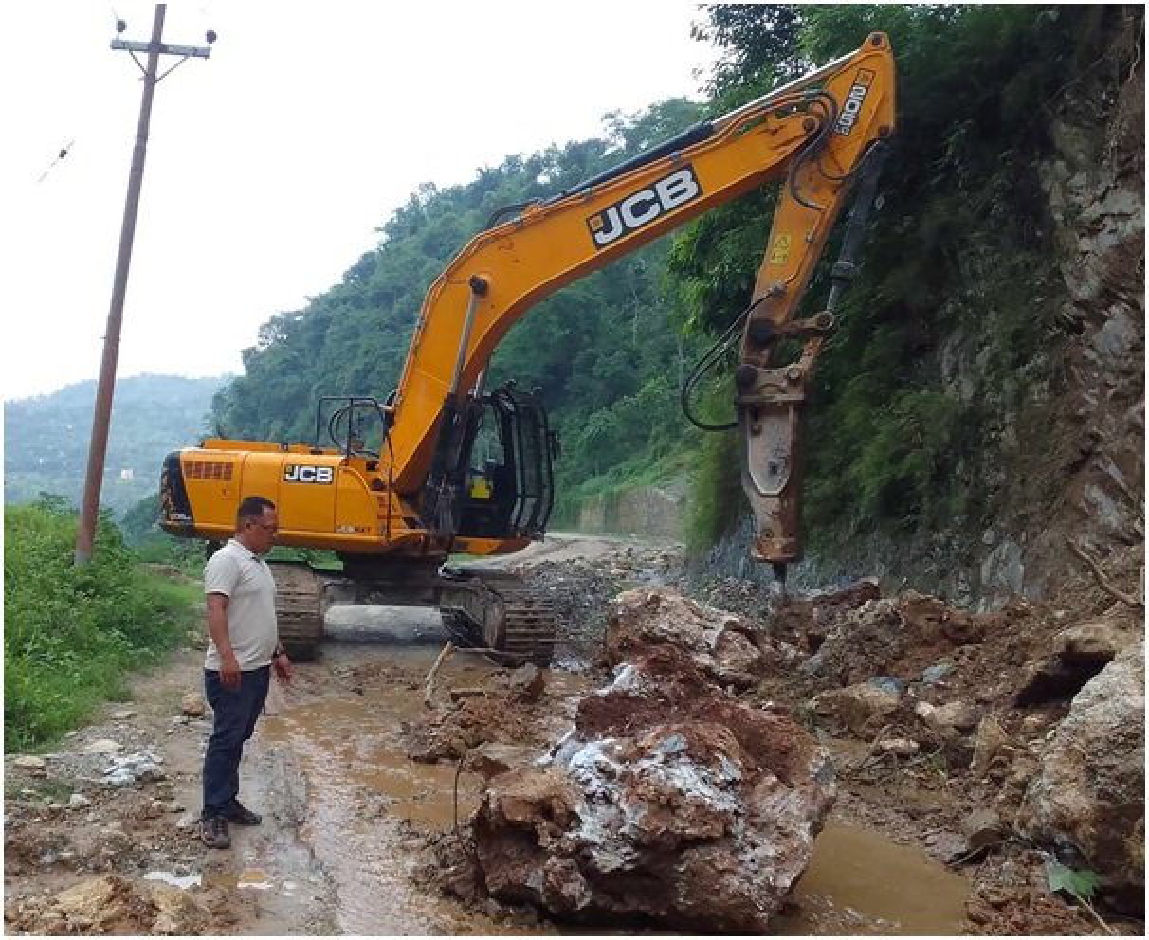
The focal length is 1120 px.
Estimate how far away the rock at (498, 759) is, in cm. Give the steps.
Opposite edges: (469, 770), (532, 746)
Actual size ≈ 34.5 cm
Size in the image = √((532 − 469)² + (770 − 746)²) = 67 px
Depth = focal length × actual size / size in the image = 1120 × 34.5 / 67 = 576.7 cm
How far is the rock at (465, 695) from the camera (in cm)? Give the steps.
Opposite edges: (449, 696), (484, 689)
Actual size ≈ 24.0 cm
Size in the image = √((484 − 449)² + (696 − 689)²) = 36 px
Depth = focal length × actual size / size in the image = 1120 × 24.0 / 36 = 746.7 cm
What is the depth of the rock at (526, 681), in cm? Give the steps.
Opposite edges: (526, 663), (526, 702)
Actual size ≈ 27.1 cm
Size in the image = 702 − 663 = 39 px
Depth = focal length × actual size / size in the image = 1120 × 27.1 / 39 = 778.3 cm
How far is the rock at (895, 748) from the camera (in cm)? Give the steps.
Opposite edges: (872, 744), (919, 750)
Actual size ≈ 26.5 cm
Size in the image = √((919 − 872)² + (750 − 744)²) = 47 px
Depth = focal length × actual size / size in the image = 1120 × 26.5 / 47 = 631.5 cm
